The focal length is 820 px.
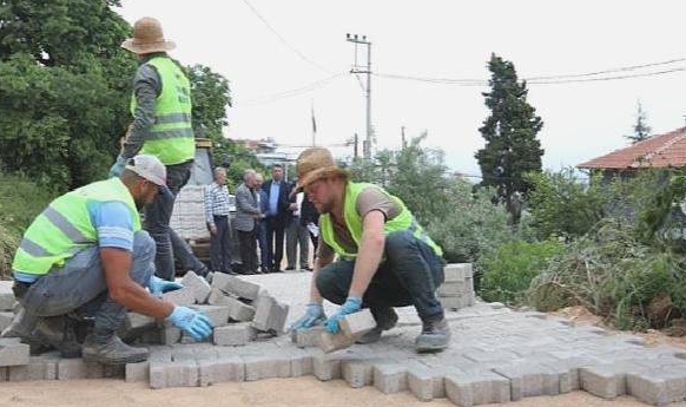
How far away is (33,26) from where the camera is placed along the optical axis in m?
18.7

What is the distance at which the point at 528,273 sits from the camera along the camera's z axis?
7.75 meters

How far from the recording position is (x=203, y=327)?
13.3 ft

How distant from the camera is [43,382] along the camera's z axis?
3.89 metres

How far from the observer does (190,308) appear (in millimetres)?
4465

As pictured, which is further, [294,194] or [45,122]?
[45,122]

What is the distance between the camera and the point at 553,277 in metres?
6.44

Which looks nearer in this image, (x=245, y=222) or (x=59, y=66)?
(x=245, y=222)

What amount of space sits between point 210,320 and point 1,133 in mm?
14493

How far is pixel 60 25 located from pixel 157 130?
1478 centimetres

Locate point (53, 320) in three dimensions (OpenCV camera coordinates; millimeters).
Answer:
(-1406, 567, 4005)

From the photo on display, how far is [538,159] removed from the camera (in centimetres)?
2972

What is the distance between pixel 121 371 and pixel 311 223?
730 centimetres

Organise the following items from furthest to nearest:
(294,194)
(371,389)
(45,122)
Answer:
(45,122) → (294,194) → (371,389)

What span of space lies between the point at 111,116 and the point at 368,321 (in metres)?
15.9

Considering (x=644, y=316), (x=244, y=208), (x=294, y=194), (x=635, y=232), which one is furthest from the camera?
(x=244, y=208)

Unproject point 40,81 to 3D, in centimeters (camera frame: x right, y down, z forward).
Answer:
(-633, -254, 1723)

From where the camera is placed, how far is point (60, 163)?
18.3 m

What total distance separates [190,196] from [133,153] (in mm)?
6568

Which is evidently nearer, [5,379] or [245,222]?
[5,379]

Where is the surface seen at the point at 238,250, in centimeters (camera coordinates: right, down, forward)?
(-149, 67, 1178)

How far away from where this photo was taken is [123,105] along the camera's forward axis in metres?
18.9

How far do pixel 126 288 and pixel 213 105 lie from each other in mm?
18546
